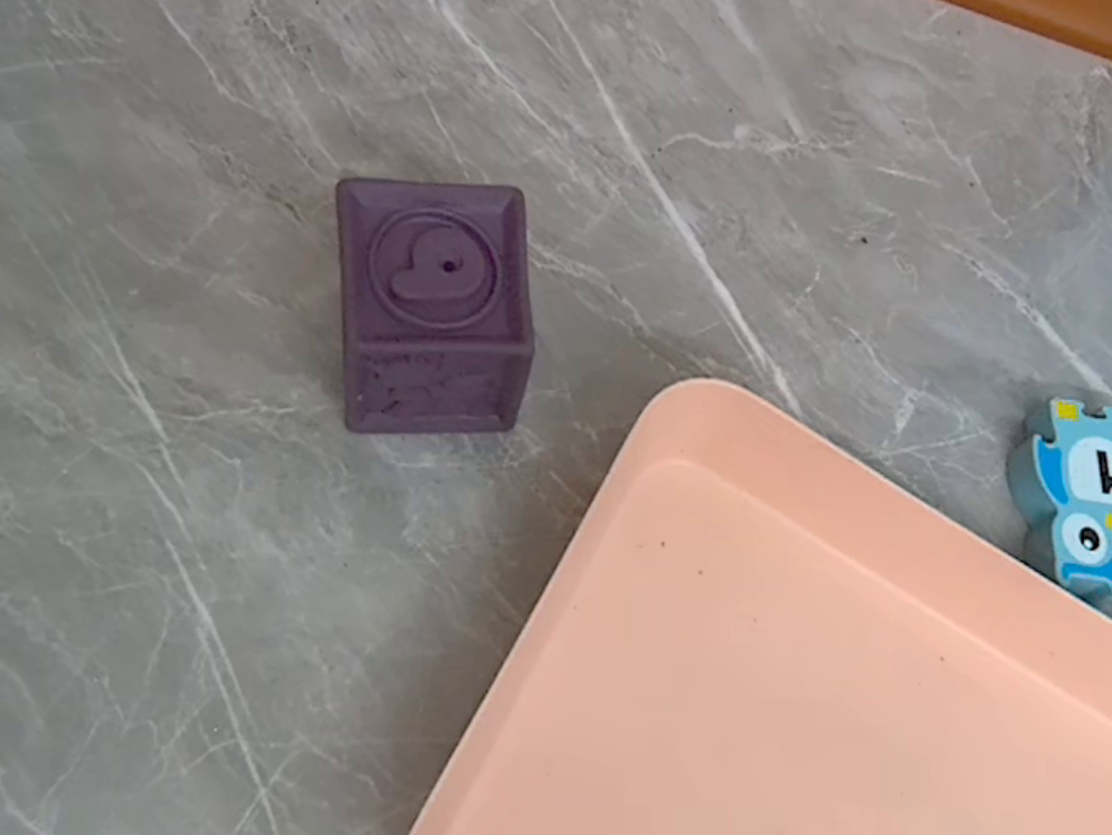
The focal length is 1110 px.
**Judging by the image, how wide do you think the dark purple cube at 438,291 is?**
That'd be about 5.3cm.

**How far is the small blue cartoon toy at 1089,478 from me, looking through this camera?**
Close to 39.5cm.

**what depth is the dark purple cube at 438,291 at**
The depth is 32.3cm.

